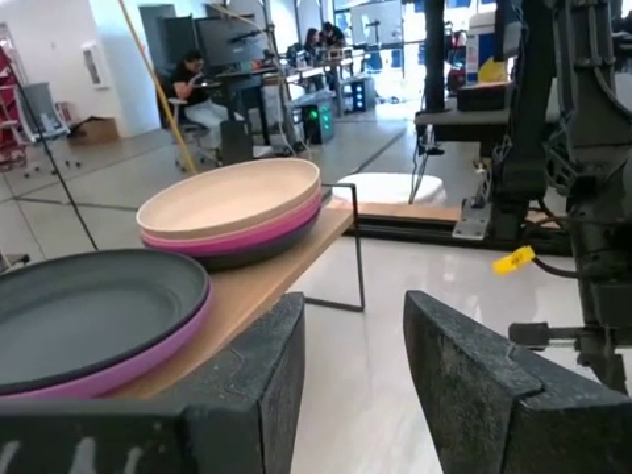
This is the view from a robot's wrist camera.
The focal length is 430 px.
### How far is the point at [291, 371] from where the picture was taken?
The camera is separated from the point at [291, 371] by 0.082 meters.

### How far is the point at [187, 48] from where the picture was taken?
The camera is separated from the point at [187, 48] by 4.179 meters.

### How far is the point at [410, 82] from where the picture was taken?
The camera is separated from the point at [410, 82] by 4.855 meters.

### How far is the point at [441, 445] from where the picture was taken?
The camera is separated from the point at [441, 445] by 0.081 meters.

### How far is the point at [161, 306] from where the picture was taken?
The camera is separated from the point at [161, 306] by 0.350 meters.

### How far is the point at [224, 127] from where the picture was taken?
The camera is separated from the point at [224, 127] by 3.963 meters.

